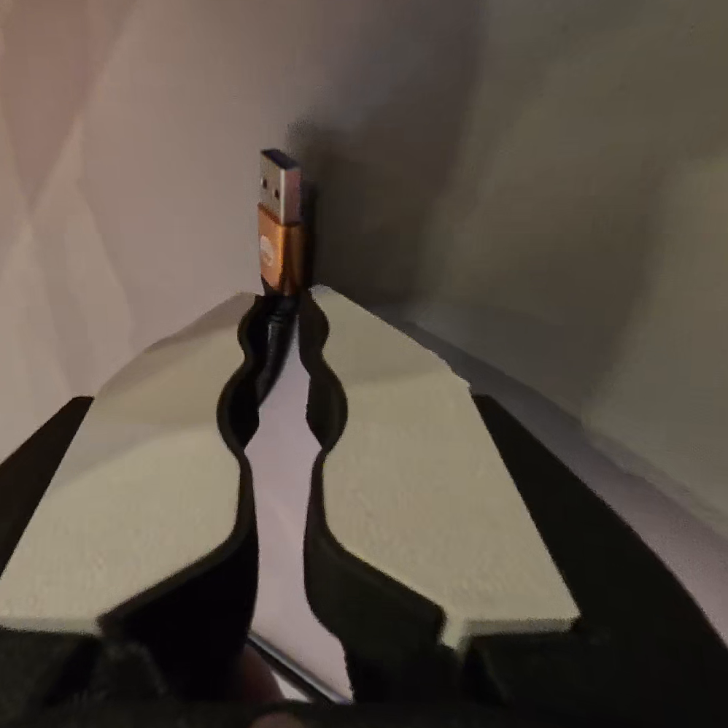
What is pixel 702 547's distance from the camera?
13.4 centimetres

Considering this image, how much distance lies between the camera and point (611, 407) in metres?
0.128

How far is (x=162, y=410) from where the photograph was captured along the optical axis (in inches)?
3.46

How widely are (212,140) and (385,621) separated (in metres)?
0.113

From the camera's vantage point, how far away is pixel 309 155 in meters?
0.128

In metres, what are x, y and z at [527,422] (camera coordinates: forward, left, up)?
(0.137, -0.035, -0.012)

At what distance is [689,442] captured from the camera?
12.5 cm

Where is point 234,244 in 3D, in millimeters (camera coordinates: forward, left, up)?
(146, 34, 31)

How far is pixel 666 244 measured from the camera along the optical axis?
0.112 meters

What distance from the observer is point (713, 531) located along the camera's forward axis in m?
0.132

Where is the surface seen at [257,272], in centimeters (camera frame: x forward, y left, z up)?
(14.7, 2.8, 2.4)

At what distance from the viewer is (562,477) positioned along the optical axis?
8.5cm

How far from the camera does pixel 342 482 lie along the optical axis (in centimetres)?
8.0
